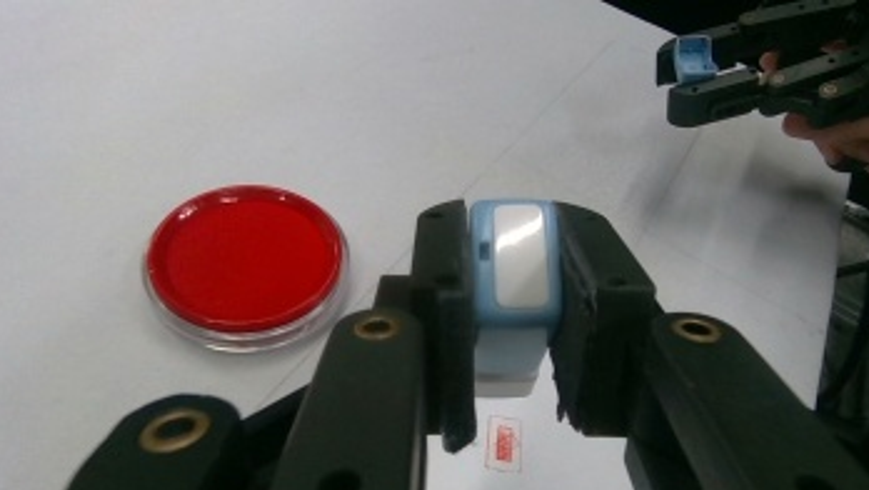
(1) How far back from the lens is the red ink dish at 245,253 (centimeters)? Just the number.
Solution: 22.1
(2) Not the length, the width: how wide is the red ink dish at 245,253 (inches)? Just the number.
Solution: 2.9
